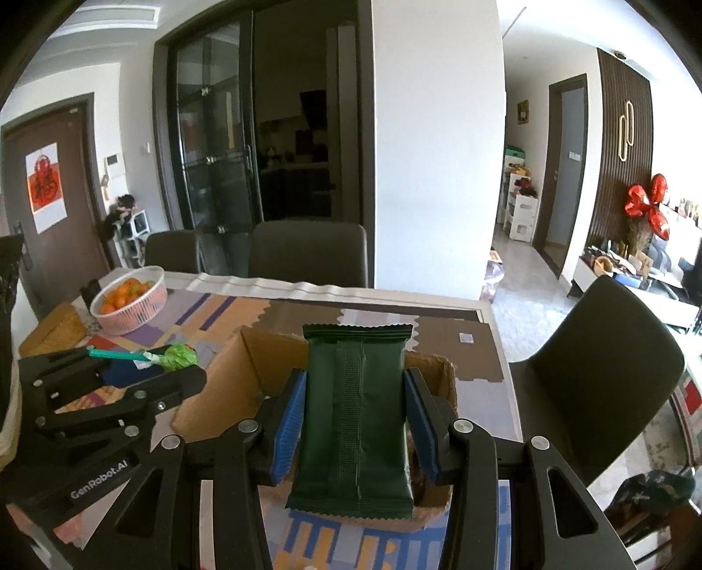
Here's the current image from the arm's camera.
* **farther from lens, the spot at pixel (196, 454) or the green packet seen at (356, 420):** green packet seen at (356, 420)
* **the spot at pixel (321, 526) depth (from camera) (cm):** 22
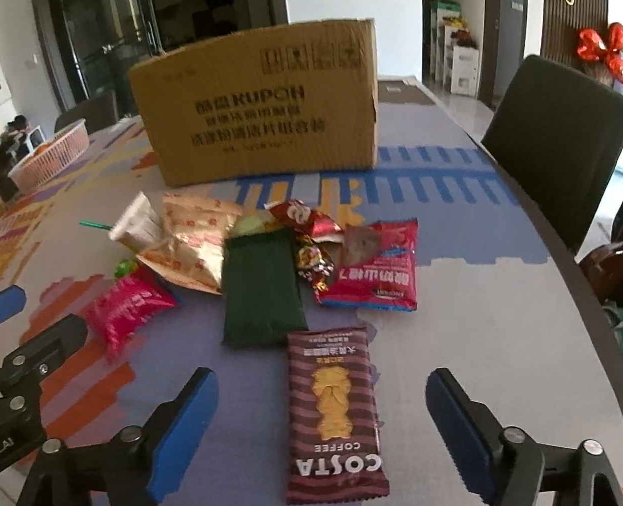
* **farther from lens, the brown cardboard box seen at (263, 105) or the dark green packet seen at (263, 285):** brown cardboard box
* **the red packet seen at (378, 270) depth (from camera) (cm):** 18
